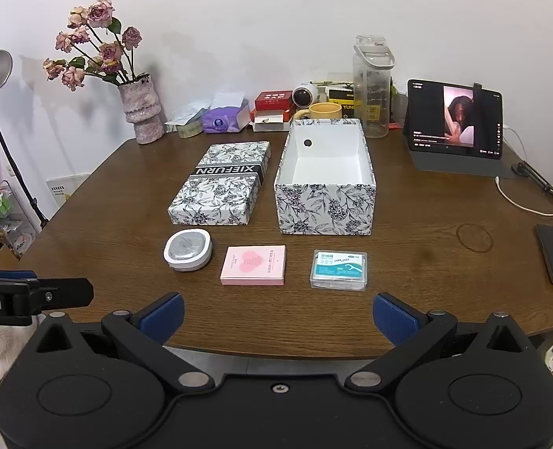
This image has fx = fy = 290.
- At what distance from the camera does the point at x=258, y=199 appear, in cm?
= 58.1
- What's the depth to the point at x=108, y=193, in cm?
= 70.1
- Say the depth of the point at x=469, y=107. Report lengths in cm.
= 59.3
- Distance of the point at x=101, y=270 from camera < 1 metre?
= yep
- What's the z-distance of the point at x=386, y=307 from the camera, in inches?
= 4.4
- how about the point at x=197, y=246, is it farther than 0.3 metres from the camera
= yep
